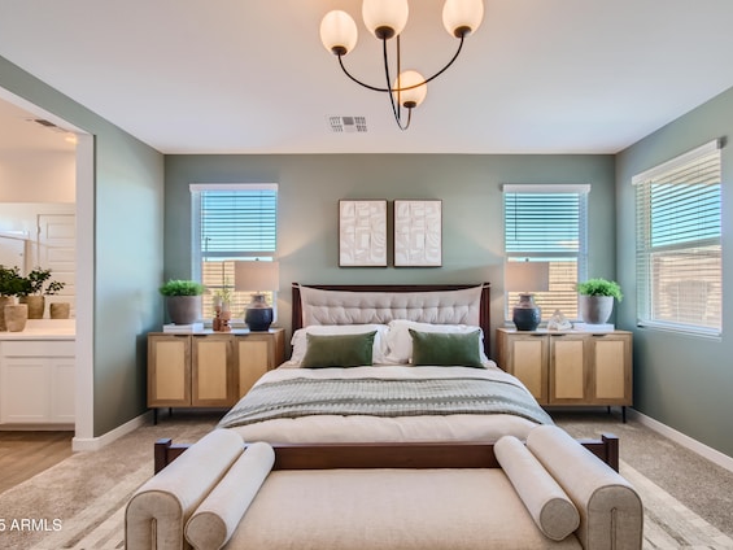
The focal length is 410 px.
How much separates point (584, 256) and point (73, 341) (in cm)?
506

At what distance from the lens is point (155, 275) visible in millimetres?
4370

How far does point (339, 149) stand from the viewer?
14.1 ft

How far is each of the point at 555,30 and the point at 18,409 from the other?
5.06m

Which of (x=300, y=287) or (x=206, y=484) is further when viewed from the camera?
(x=300, y=287)

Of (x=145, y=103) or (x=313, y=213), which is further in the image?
(x=313, y=213)

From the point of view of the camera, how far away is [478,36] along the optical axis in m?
2.29

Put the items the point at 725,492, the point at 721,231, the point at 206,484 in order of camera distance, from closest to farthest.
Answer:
the point at 206,484 → the point at 725,492 → the point at 721,231

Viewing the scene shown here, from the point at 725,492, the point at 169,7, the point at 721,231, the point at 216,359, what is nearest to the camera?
the point at 169,7

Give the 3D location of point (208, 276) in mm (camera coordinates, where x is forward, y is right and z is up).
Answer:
(4571, -1713, -21)

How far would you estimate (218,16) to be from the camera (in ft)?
7.10

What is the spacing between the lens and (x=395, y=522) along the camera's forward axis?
4.80ft

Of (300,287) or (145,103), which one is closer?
(145,103)

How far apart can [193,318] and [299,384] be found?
2.01 meters

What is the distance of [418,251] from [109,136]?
2999 millimetres

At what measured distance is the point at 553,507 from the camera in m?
1.37

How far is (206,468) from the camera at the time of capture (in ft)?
5.32

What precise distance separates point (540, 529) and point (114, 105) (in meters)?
3.88

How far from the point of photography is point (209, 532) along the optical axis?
1360mm

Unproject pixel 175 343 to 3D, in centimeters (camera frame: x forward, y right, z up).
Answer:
(400, -180, -65)

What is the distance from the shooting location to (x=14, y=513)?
2.47m

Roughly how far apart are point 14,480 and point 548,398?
423 centimetres

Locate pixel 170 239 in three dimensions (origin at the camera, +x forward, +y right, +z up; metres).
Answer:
(4.57, -2.11, 0.39)
